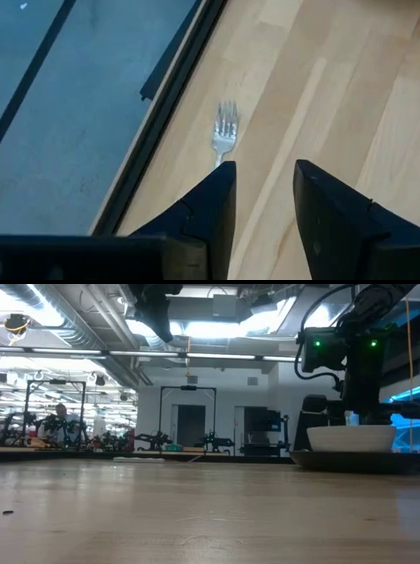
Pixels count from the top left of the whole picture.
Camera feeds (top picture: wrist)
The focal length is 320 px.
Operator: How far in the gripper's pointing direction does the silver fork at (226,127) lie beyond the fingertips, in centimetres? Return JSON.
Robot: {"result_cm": 27.6}
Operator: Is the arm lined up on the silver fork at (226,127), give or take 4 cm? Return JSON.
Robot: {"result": false}
